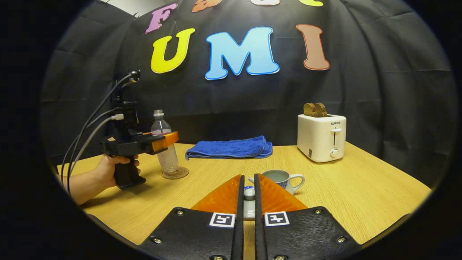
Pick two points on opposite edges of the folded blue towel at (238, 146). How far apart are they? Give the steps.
True span ≈ 33.7 cm
Edge pixels: (190, 148), (272, 146)
Span in the image = √((272 - 190)² + (148 - 146)²) = 82 px
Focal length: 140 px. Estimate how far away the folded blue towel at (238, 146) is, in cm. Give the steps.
Depth = focal length × true span / span in the image = 140 × 33.7 / 82 = 57.5 cm
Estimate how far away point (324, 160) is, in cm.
37.8
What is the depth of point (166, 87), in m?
0.642
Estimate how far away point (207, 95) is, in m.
0.633
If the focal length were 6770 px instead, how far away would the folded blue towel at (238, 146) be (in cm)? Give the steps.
Depth = focal length × true span / span in the image = 6770 × 33.7 / 82 = 2782.3 cm
